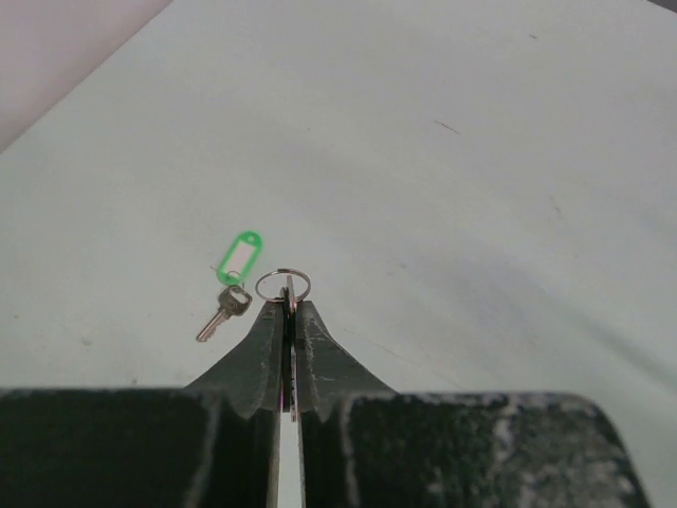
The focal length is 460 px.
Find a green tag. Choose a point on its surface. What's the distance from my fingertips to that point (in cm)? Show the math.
Where the fingertips would meet: pixel (291, 313), depth ≈ 14.9 cm
Green tag: pixel (235, 267), depth ≈ 36.7 cm
Ahead = object depth - fingertip depth = 36.7 - 14.9 = 21.8 cm
Right of the fingertips ≈ -4.7 cm
Down from the fingertips ≈ -0.9 cm
Distance = √(ahead² + right² + down²) = √(21.8² + (-4.7)² + (-0.9)²) = 22.3 cm
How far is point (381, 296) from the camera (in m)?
0.354
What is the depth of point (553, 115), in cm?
40.3
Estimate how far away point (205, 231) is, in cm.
38.0
